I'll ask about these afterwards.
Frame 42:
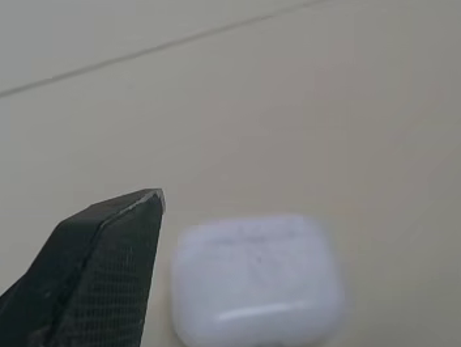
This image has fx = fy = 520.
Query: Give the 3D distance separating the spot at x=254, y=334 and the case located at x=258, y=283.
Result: Somewhere around 1.6 centimetres.
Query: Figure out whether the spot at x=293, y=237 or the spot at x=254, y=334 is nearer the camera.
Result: The spot at x=254, y=334, I think.
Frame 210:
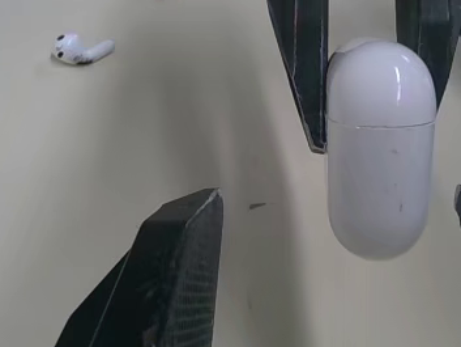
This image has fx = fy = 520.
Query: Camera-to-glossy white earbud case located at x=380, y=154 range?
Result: Depth: 9.0 centimetres.
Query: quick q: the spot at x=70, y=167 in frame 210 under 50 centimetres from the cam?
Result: Yep.
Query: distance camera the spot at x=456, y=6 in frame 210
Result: Estimated at 11.2 centimetres.
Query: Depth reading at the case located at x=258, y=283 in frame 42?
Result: 16.1 centimetres, roughly.
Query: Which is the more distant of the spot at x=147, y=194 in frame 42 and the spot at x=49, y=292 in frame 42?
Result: The spot at x=147, y=194 in frame 42 is deeper.
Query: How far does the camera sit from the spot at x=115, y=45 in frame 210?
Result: About 29.7 centimetres from the camera.
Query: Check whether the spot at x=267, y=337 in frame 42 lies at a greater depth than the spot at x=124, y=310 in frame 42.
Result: Yep.
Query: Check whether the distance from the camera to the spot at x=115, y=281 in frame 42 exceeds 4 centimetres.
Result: Yep.
